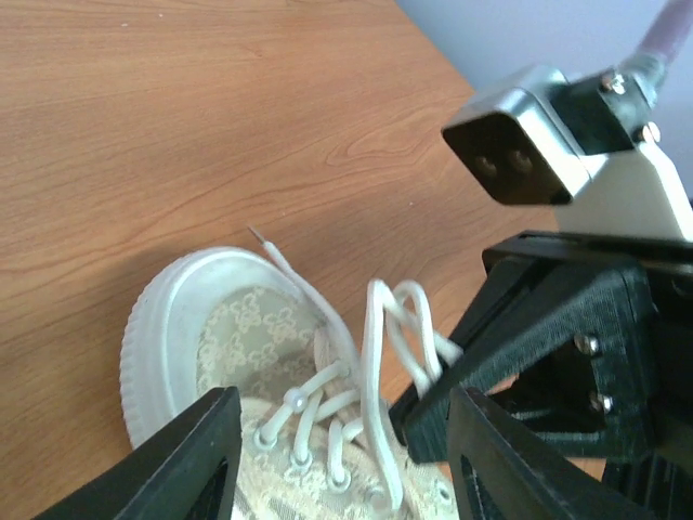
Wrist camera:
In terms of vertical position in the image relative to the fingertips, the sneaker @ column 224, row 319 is further up.
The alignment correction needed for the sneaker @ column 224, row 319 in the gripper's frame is 0.051 metres to the left and 0.026 metres down.
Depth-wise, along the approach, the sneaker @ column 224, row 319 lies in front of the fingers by 0.081 metres.
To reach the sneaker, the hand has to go left.
